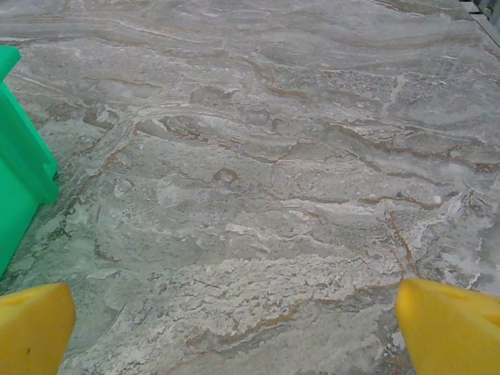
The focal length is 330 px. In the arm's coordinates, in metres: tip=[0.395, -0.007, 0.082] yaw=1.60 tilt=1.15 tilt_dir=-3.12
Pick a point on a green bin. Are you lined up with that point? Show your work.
Green bin: at (9, 166)
Where the gripper would land if lowered straight down: (237, 351)
Error right in the picture ≈ -0.109 m
Error up in the picture ≈ 0.072 m
Picture right, in the arm's axes = (cos(yaw), sin(yaw)) = (cos(1.60), sin(1.60)) = (-0.029, 1.000)
Picture up, in the arm's axes = (-sin(yaw), cos(yaw)) = (-1.000, -0.029)
Move = error right × picture right + error up × picture up = -0.109 × (-0.029, 1.000) + 0.072 × (-1.000, -0.029) = (-0.069, -0.111) m
Goal = tip + move = (0.395, -0.007) + (-0.069, -0.111) = (0.326, -0.118) m
Distance to move = √((-0.069)² + (-0.111)²) = 0.131 m
Lined up (within 0.02 m)? 0.131 ≥ 0.02, so no
